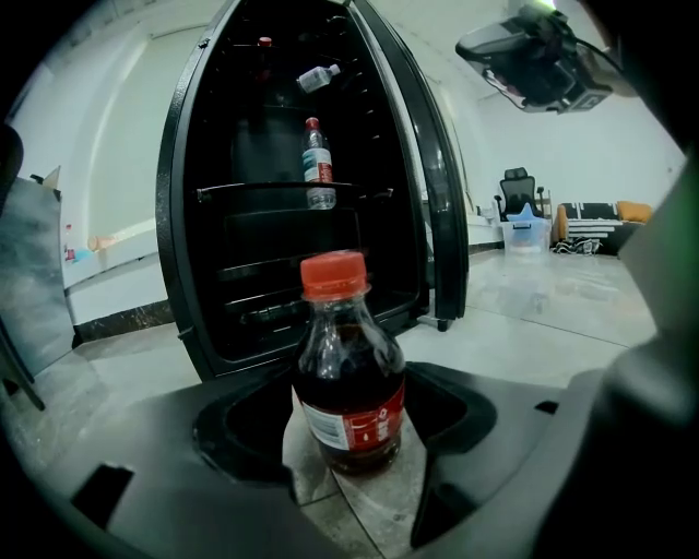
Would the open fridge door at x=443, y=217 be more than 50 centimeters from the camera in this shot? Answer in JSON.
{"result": false}

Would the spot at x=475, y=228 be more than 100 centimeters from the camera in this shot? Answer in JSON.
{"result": true}

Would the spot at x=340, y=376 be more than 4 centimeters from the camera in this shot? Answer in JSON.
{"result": true}

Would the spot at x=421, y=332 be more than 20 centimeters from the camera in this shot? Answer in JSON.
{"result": true}

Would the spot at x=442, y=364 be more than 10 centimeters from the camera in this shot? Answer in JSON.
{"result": true}

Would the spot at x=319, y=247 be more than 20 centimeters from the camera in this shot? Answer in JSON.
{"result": true}

